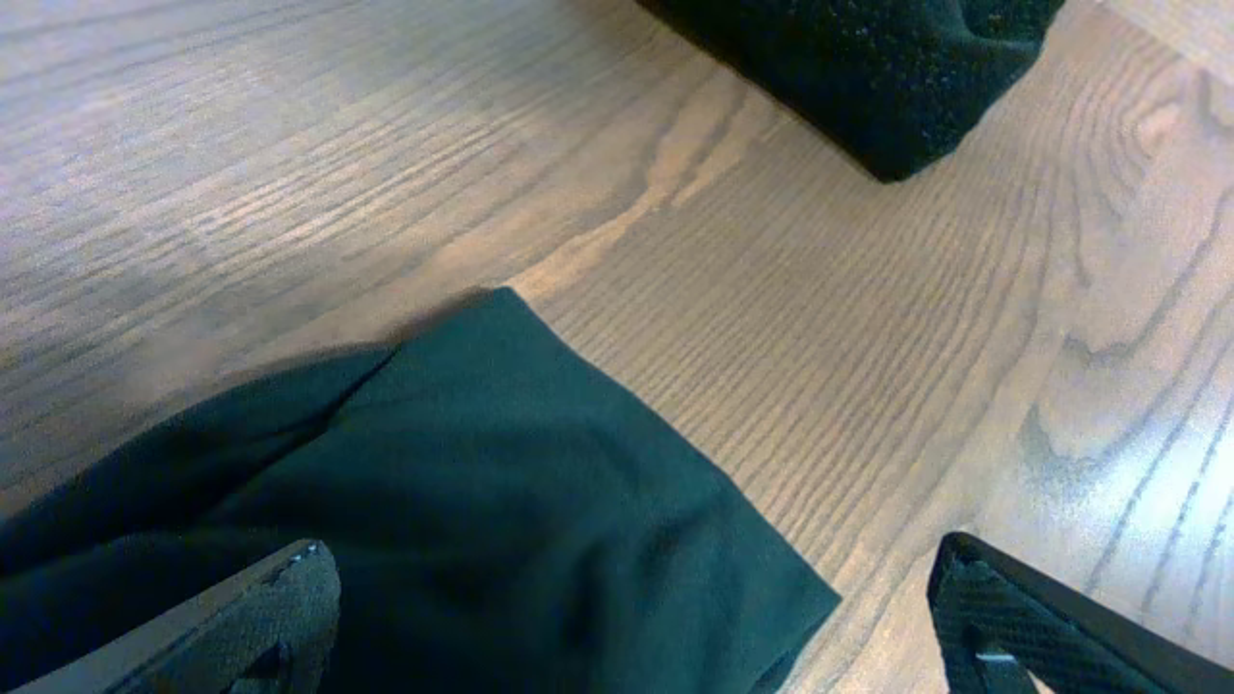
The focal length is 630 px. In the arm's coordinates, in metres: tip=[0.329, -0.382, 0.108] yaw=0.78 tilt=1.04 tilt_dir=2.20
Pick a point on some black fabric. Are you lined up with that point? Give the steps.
Black fabric: pixel (563, 560)
Where the gripper would land if lowered vertically: (528, 653)
Gap right in the image ≈ 0.008 m
Gap up in the image ≈ 0.027 m
Image right, in the arm's axes = (cos(yaw), sin(yaw)) = (cos(0.78), sin(0.78)) = (0.711, 0.703)
Image up, in the arm's axes = (-sin(yaw), cos(yaw)) = (-0.703, 0.711)
Move = gap right · image right + gap up · image up = 0.008 · (0.711, 0.703) + 0.027 · (-0.703, 0.711) = (-0.013, 0.025) m
Goal = tip + move = (0.329, -0.382) + (-0.013, 0.025) = (0.316, -0.357) m
Distance to move = √((-0.013)² + 0.025²) = 0.028 m
Lined up (within 0.02 m)? 0.028 ≥ 0.02, so no
